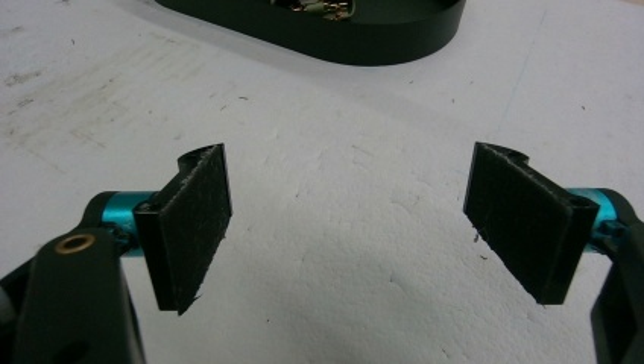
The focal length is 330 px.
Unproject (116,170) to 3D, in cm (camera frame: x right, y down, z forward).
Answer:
(-10.6, -0.6, 17.0)

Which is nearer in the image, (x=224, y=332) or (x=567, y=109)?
(x=224, y=332)

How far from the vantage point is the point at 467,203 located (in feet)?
0.371

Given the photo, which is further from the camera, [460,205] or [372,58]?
[372,58]

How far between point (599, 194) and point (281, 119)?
0.151 meters

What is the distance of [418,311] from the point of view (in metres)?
0.127

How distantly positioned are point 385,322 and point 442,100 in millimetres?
139

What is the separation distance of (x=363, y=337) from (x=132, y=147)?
152 millimetres

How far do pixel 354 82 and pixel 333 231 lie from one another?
11.0 centimetres

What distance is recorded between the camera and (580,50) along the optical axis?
236mm

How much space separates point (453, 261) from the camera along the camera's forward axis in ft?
0.459

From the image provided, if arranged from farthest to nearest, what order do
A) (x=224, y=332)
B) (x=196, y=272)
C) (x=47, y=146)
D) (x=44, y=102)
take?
(x=44, y=102) → (x=47, y=146) → (x=224, y=332) → (x=196, y=272)

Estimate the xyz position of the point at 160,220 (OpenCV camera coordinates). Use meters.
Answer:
(-0.034, 0.008, 0.069)

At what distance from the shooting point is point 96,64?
0.230 metres

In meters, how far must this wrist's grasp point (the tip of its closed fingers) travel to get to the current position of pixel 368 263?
0.041

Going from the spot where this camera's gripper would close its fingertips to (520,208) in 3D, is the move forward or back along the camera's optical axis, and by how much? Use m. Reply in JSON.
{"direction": "back", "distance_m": 0.026}

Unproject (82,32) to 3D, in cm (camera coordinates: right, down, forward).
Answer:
(-18.8, -11.7, 25.8)

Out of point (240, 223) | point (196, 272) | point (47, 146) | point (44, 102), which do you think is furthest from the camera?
point (44, 102)

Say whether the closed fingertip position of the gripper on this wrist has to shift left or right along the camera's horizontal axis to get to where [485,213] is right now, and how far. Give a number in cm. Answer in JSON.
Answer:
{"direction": "right", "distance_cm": 4.2}

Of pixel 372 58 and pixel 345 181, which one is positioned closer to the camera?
pixel 345 181

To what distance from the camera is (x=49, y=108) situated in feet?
0.660

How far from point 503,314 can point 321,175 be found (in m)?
0.098

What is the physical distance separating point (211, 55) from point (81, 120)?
0.093m

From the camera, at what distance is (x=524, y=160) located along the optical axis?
0.094 metres

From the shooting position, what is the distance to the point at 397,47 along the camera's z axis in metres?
0.216

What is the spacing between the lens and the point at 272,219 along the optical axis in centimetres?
15.3

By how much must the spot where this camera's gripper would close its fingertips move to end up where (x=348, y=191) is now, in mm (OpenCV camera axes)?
(4, -2, 50)
